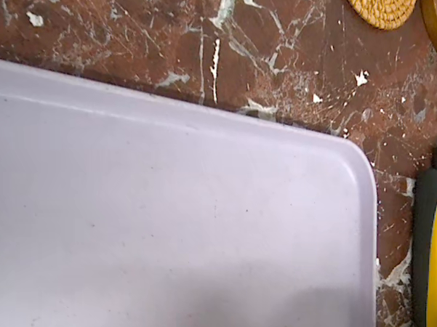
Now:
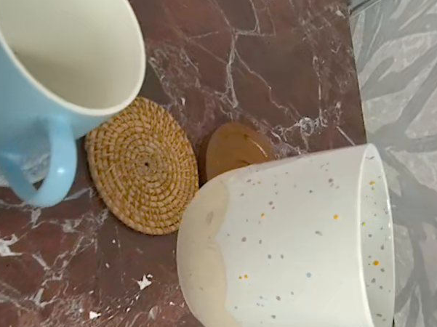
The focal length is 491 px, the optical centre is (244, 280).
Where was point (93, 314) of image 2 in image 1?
[316, 98]
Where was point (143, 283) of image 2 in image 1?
[360, 80]
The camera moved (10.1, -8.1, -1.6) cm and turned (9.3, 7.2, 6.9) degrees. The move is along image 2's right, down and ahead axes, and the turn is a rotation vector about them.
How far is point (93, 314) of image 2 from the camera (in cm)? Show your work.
Same point in image 1: (316, 98)
Lens distortion: small, but non-square pixels can throw off triangulation
Depth by eye ≈ 34.5 cm
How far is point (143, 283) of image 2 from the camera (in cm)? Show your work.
Same point in image 1: (360, 80)
Lens distortion: small, but non-square pixels can throw off triangulation
Depth by eye ≈ 38.0 cm
